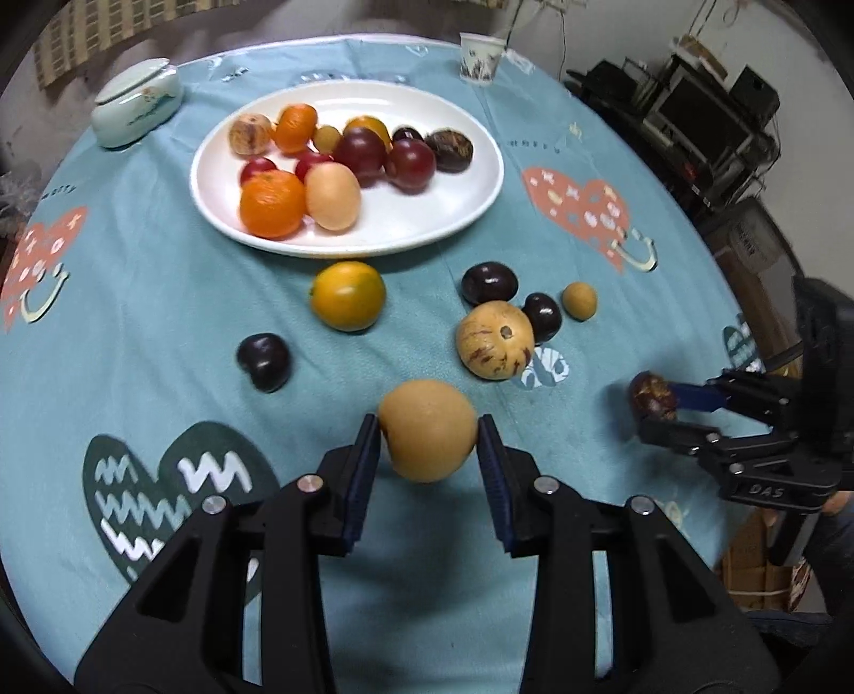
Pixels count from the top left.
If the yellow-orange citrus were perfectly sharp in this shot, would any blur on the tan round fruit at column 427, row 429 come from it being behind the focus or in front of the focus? in front of the focus
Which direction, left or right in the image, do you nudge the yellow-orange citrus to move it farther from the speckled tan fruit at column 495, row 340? left
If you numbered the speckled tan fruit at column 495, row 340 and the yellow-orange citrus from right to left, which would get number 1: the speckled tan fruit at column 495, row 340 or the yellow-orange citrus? the speckled tan fruit
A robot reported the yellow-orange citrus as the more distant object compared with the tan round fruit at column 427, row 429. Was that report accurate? yes
